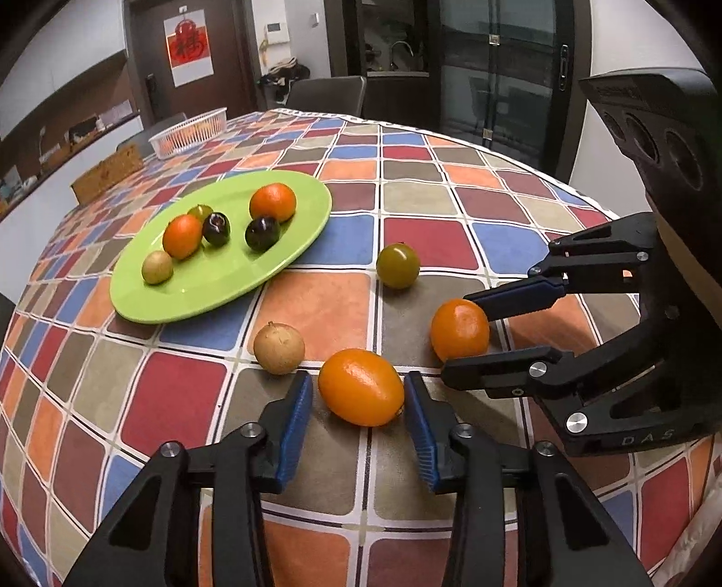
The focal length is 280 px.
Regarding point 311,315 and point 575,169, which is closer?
point 311,315

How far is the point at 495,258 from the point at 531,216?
100mm

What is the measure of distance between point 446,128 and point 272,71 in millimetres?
1385

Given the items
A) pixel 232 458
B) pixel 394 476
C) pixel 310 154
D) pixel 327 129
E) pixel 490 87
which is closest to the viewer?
pixel 232 458

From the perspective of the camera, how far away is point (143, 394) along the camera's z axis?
0.127m

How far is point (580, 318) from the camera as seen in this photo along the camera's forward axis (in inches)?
5.94

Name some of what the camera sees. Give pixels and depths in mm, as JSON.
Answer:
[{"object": "oval orange fruit", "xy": [361, 387], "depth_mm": 105}, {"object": "checkered tablecloth", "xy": [178, 398], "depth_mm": 127}, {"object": "green plate", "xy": [215, 289], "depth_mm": 167}]

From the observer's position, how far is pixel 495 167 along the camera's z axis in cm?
33.2

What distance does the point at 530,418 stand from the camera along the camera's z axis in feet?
0.366

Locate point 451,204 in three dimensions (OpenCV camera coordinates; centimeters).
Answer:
(8.8, -8.7, 25.2)

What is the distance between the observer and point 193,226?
0.200m

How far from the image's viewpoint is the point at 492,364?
0.101 meters

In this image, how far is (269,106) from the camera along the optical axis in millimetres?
1823

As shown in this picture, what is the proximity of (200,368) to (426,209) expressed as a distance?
0.222 m

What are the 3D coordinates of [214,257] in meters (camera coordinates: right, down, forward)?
(-0.120, -0.031, 0.208)

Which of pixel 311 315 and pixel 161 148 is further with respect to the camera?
pixel 161 148

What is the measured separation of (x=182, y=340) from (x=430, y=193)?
258 millimetres

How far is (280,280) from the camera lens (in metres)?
0.188
